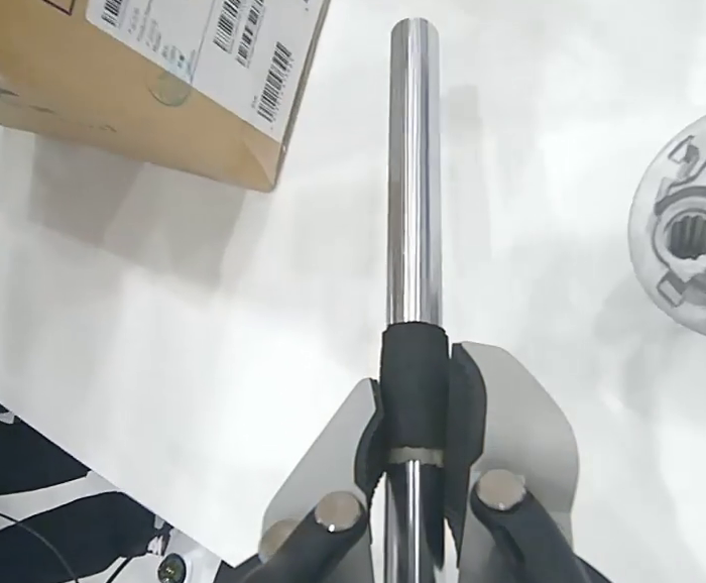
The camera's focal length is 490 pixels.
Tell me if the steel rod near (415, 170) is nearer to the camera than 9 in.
Yes
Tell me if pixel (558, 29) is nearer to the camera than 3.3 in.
No
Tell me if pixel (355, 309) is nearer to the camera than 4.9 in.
No
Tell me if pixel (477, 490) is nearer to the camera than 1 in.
No
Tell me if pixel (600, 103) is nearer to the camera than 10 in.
Yes
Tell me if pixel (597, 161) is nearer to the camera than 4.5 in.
No
